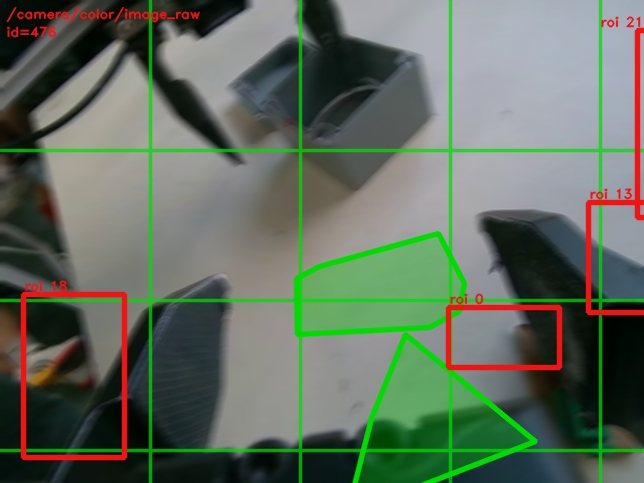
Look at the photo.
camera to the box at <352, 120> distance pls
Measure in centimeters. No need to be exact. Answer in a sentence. The depth is 21 cm.
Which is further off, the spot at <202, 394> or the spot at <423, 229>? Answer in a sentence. It's the spot at <423, 229>.
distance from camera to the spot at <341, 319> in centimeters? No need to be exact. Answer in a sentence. It's roughly 19 cm from the lens.
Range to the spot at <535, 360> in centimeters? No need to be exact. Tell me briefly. Roughly 15 cm from the viewpoint.
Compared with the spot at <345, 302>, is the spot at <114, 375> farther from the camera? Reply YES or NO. NO
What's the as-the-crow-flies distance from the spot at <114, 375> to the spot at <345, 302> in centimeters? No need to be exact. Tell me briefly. Estimated: 13 cm.
